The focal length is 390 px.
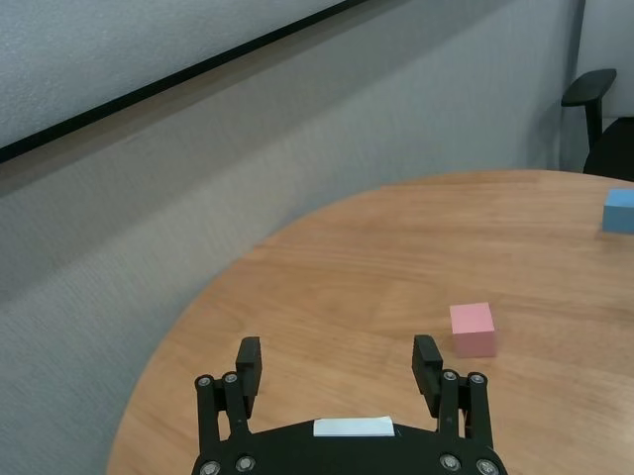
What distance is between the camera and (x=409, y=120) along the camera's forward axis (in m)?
0.745

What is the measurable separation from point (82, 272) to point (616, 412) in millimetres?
492

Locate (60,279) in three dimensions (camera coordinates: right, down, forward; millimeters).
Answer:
(-272, 41, 417)

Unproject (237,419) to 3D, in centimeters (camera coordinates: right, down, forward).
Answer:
(-2.5, 5.9, 12.8)

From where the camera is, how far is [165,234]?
19.04 inches

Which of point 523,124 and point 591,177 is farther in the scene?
point 523,124

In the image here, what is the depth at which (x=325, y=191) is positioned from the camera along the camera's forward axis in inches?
25.34

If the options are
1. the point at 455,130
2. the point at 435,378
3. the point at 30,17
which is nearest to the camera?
the point at 435,378

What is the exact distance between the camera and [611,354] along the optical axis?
0.903 feet

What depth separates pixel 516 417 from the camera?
0.262m

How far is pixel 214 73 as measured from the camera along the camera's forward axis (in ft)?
1.566

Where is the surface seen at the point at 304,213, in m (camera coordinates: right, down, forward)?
(-0.013, -0.046, 0.625)

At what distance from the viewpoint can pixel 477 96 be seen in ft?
2.896

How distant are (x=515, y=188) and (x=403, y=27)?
38.1 centimetres

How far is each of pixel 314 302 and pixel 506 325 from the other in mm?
191

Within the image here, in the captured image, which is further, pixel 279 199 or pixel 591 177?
pixel 279 199

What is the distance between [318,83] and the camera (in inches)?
23.04

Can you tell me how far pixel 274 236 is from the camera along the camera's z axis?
576 millimetres

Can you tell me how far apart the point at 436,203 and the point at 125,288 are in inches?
15.89

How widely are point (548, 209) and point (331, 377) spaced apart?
301 mm

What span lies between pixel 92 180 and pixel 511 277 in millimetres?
439

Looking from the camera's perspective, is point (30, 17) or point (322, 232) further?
point (322, 232)

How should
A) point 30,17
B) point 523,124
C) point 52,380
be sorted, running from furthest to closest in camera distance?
point 523,124, point 52,380, point 30,17
